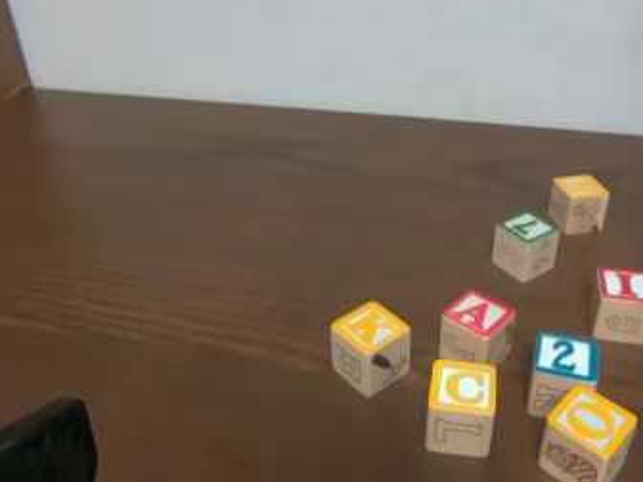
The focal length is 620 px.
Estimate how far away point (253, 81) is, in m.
0.648
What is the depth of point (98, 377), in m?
0.326
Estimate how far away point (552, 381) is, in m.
0.290
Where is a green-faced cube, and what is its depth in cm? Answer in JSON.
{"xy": [525, 234], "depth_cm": 38.9}
